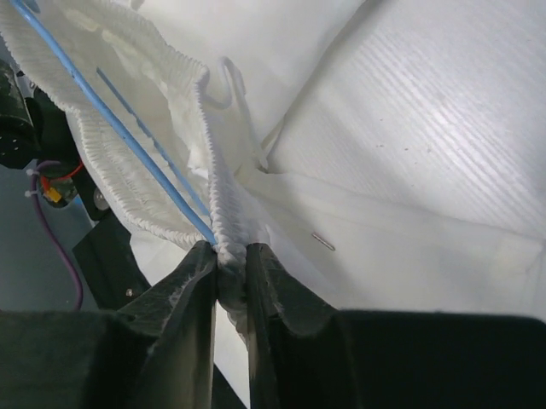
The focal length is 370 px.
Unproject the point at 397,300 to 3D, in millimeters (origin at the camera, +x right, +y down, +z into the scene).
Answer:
(90, 70, 276)

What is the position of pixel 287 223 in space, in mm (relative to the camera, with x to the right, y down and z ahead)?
(11, 16, 310)

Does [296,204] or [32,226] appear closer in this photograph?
[296,204]

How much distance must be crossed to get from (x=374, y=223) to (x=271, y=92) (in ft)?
0.451

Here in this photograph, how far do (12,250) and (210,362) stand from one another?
0.495m

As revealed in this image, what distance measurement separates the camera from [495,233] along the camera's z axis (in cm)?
25.1

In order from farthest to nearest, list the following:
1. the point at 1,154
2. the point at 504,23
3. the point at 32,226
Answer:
the point at 32,226 → the point at 1,154 → the point at 504,23

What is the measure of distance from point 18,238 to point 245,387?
0.366 m

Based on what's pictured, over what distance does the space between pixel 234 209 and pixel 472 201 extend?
18.4 centimetres

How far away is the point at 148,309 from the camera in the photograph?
0.075 m

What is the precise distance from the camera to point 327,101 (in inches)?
11.63

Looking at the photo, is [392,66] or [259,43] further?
[259,43]

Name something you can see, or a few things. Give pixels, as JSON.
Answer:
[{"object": "white shorts", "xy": [113, 183]}]

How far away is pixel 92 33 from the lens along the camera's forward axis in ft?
0.670

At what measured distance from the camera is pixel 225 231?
134 millimetres

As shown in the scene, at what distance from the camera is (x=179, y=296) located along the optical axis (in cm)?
8.5

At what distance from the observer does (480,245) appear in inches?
10.02

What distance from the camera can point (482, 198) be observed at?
0.254 meters
